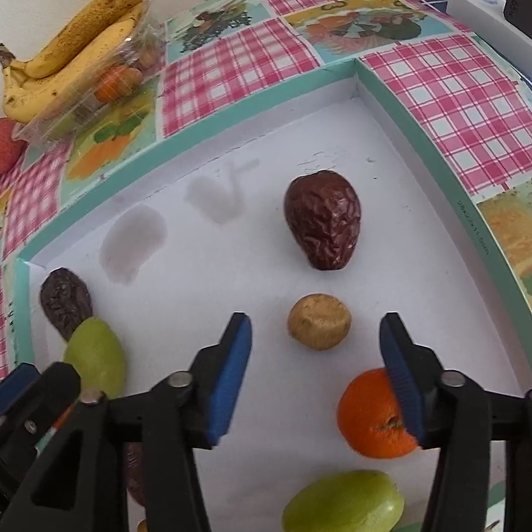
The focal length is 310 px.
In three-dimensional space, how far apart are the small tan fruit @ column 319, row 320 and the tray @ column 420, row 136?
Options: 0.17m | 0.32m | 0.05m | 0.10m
0.10m
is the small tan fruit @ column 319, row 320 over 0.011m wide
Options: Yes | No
Yes
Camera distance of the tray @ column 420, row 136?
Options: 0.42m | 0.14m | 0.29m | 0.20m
0.14m
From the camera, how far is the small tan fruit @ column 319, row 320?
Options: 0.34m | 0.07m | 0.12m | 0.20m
0.12m
